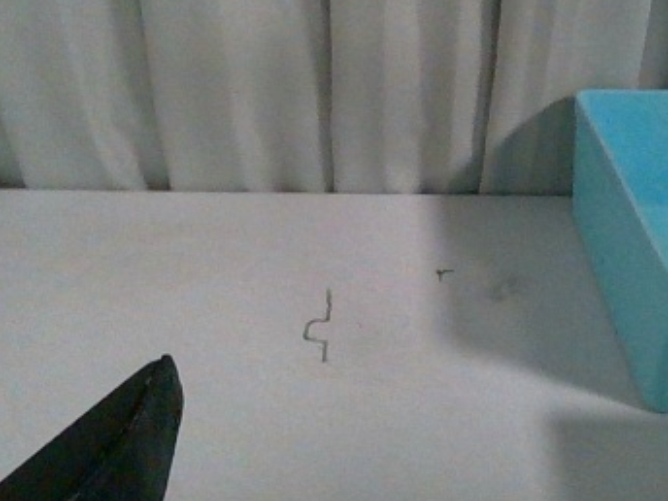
| closest to lens, pixel (435, 333) or pixel (354, 193) | pixel (435, 333) |
| est. distance pixel (354, 193) to pixel (575, 377) | 25.9cm |
| viewer distance to pixel (2, 185) | 68.7cm |
| depth to pixel (575, 377) | 46.3cm |
| pixel (556, 154) to pixel (274, 307) straight line | 25.6cm |
| camera range to pixel (367, 123) | 60.1cm |
